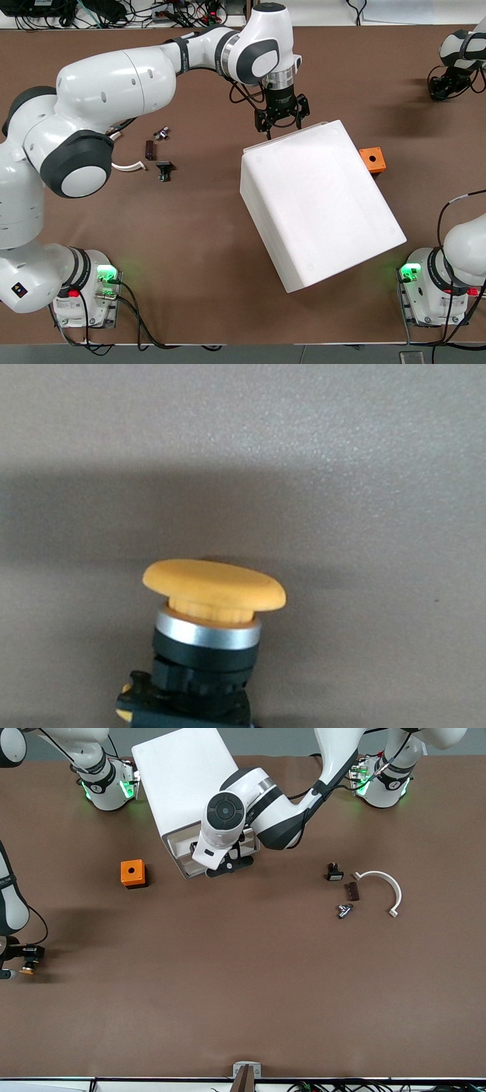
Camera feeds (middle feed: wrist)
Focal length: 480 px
Now find how far the button at pixel column 192, row 707 is from the surface at column 31, row 538. (Unit: centimetres) Digits only. Answer: 7.3
Could you estimate how far the button at pixel column 192, row 707 is from the camera (centimetres)? Digits only. Answer: 13.2
Tell me the distance from the viewpoint to the surface at column 18, row 640. (Unit: centimetres) Digits only. Answer: 15.1
Length of the straight line joining the surface at column 283, row 489 and the surface at column 390, row 690 (centimetres)? Digits only. Answer: 7.6
camera to the surface at column 1, row 562 distance pls
(Unit: centimetres) Digits only. Answer: 14.7
